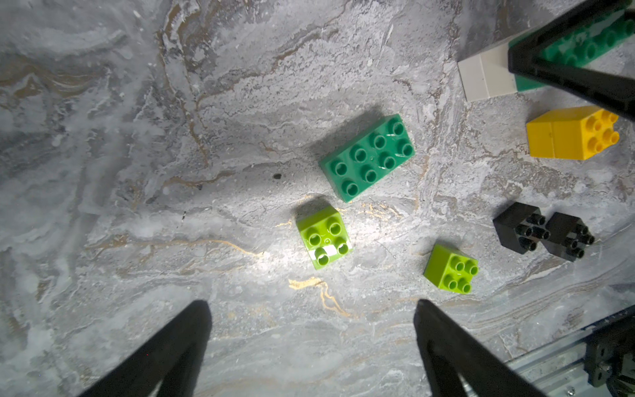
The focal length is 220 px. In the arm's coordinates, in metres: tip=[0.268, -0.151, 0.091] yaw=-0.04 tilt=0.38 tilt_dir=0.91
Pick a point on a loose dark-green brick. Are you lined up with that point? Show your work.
Loose dark-green brick: at (367, 158)
Going straight down, the gripper lands at: (290, 243)
Gap right in the picture: about 0.049 m
Gap up in the picture: about 0.061 m
Picture right, in the arm's axes = (cos(yaw), sin(yaw)) = (cos(-0.04), sin(-0.04)) = (0.999, -0.040)
Picture up, in the arm's axes = (-sin(yaw), cos(yaw)) = (0.040, 0.999)
Move = gap right * picture right + gap up * picture up = 0.049 * (0.999, -0.040) + 0.061 * (0.040, 0.999) = (0.051, 0.059) m
Goal = tip + move = (0.268, -0.151) + (0.051, 0.059) = (0.319, -0.092) m
Length of the move = sqrt(0.051^2 + 0.059^2) = 0.078 m
Lined up (within 0.02 m)? 0.078 >= 0.02, so no
